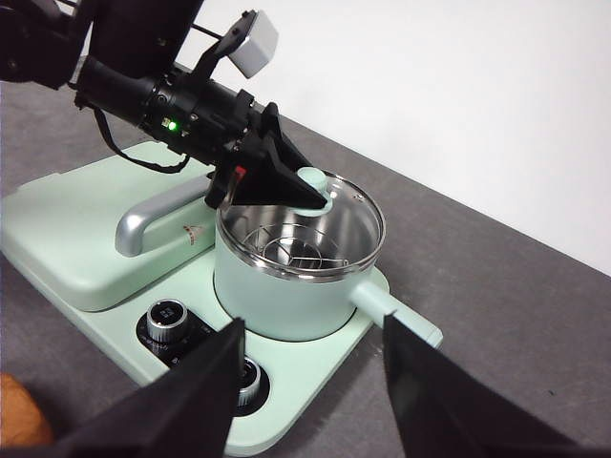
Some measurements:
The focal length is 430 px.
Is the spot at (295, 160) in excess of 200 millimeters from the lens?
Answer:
yes
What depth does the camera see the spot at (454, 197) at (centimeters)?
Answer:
About 75.7 centimeters.
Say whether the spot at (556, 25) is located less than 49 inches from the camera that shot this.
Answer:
yes
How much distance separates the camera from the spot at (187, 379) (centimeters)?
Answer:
Roughly 8.7 centimeters.
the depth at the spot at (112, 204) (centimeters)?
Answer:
It's 44.7 centimeters away.
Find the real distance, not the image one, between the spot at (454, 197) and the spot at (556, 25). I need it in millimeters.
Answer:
Best guess: 293 millimeters.
